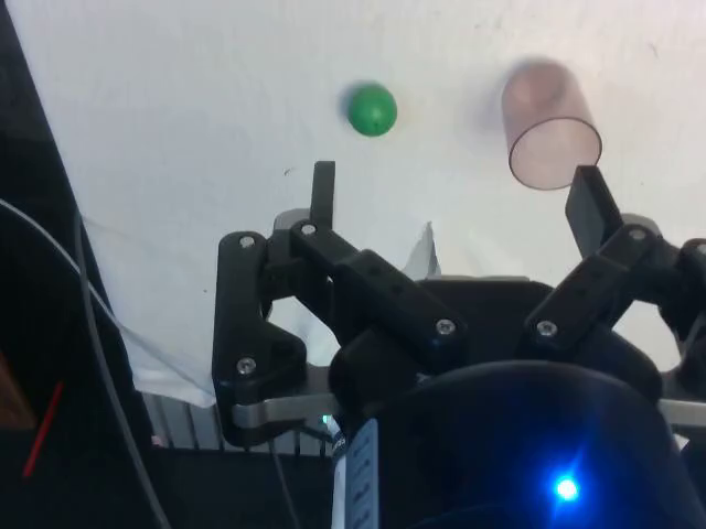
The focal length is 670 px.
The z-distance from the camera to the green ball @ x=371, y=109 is 568 millimeters.
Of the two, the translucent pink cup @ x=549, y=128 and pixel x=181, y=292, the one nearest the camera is the translucent pink cup @ x=549, y=128.
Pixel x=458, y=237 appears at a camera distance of 714 millimeters.
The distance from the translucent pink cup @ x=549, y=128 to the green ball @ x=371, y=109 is 150 millimeters.
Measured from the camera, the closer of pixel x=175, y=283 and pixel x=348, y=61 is pixel x=348, y=61.
